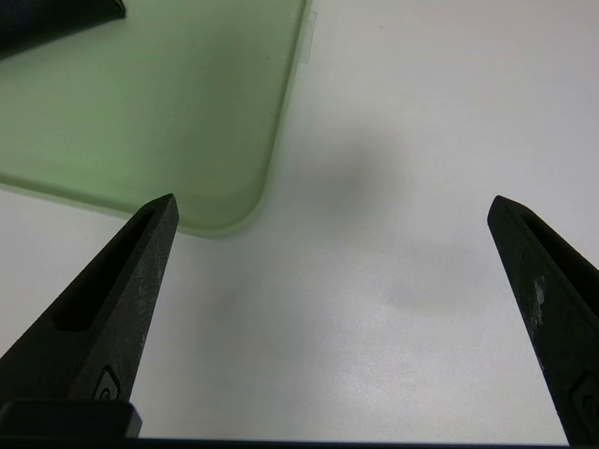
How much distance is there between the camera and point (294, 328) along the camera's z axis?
239mm

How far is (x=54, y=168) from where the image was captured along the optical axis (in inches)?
9.55

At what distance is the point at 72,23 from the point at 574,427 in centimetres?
27.6

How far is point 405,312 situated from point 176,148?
0.544ft

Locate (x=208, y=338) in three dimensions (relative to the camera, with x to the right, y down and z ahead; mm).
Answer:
(-55, 68, 240)

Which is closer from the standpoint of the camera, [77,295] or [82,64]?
[77,295]

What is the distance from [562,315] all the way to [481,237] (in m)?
0.16

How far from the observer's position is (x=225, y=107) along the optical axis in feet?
0.79

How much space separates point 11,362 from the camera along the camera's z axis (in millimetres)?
69

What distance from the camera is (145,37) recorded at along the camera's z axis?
241mm

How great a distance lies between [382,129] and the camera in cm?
23.7

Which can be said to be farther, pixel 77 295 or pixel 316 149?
pixel 316 149

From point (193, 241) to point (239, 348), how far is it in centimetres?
6.9

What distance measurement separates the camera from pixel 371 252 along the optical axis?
0.24 metres

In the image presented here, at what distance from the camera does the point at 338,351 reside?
0.779 ft

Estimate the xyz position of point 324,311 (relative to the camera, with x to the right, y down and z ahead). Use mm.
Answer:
(14, 51, 238)

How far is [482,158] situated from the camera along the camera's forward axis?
0.771 feet

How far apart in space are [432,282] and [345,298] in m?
0.05

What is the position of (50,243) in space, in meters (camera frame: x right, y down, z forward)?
(-0.151, 0.012, 0.244)

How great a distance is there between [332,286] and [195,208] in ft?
0.30
